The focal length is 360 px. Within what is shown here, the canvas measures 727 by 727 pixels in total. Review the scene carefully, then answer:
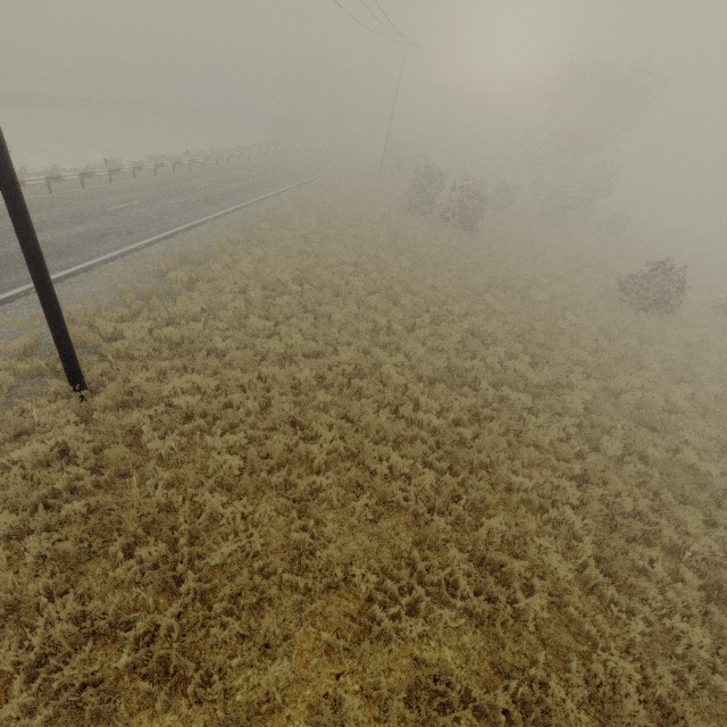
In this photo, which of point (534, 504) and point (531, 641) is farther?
point (534, 504)

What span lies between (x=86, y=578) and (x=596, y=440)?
467 inches

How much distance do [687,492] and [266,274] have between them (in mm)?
15323

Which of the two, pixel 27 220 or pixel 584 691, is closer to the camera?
pixel 584 691

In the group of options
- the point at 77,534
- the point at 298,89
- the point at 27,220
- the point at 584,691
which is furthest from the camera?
the point at 298,89

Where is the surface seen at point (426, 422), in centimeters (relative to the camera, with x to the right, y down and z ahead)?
(162, 150, 934)

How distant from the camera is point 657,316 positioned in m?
19.1

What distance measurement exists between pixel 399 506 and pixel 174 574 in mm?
4133

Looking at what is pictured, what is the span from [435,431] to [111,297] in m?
11.1

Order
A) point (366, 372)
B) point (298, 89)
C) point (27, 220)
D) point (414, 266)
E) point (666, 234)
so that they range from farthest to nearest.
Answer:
point (298, 89)
point (666, 234)
point (414, 266)
point (366, 372)
point (27, 220)

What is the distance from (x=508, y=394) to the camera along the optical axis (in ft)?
36.1

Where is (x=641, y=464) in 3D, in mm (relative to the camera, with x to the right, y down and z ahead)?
(7450, 2696, 9750)

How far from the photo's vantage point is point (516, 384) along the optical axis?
1149cm

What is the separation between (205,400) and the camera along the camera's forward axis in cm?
856

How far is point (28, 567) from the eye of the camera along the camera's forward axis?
552cm

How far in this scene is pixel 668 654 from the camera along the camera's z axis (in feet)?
20.0

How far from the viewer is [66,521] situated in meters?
6.25

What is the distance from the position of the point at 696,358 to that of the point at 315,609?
17.6 meters

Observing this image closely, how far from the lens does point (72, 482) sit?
263 inches

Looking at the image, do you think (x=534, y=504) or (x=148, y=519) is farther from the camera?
(x=534, y=504)

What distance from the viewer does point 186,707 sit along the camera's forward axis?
15.4 feet
